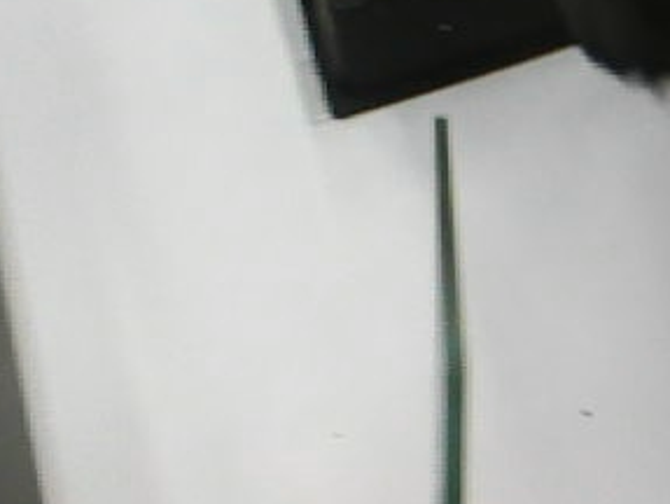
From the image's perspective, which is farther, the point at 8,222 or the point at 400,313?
the point at 8,222

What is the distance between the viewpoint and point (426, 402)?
0.309m

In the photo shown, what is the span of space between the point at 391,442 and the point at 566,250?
0.244ft

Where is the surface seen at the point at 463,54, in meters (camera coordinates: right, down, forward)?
(0.039, -0.060, 0.350)

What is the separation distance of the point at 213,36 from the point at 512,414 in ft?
0.520

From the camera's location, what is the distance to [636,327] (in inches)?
12.18

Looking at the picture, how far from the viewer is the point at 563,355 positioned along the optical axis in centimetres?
30.9

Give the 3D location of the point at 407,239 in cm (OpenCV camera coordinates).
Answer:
(2.1, -0.4, 33.2)

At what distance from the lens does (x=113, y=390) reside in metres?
0.324

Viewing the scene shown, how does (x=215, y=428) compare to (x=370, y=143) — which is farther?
(x=370, y=143)

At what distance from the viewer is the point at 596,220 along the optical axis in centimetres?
32.6

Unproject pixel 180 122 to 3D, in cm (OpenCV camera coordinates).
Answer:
(-4.7, -4.0, 36.2)

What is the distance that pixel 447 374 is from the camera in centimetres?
29.2

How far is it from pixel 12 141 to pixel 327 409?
0.136m

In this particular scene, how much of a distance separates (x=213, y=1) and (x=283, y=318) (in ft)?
0.383

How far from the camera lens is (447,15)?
33.7 cm

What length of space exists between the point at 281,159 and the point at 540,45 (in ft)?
0.285

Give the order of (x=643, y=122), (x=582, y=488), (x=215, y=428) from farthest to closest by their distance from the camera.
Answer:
1. (x=643, y=122)
2. (x=215, y=428)
3. (x=582, y=488)

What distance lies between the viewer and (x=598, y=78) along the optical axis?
1.141 feet

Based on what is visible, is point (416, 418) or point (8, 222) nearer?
point (416, 418)

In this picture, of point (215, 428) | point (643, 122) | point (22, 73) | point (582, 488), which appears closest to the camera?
point (582, 488)

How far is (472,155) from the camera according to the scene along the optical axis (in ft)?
1.122

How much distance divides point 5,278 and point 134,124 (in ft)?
0.200
